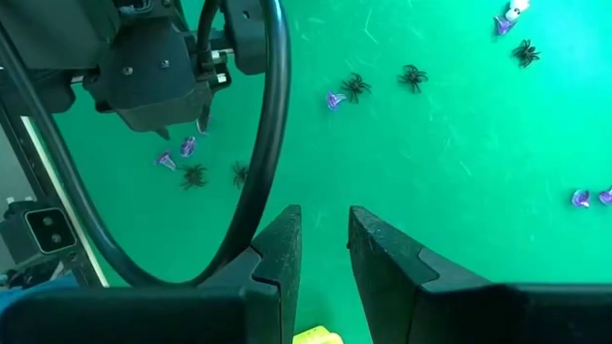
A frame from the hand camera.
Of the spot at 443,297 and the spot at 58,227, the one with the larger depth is the spot at 58,227.
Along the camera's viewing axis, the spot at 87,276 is 322 mm out.
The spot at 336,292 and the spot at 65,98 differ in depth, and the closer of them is the spot at 65,98.
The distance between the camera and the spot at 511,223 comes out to 361 mm.
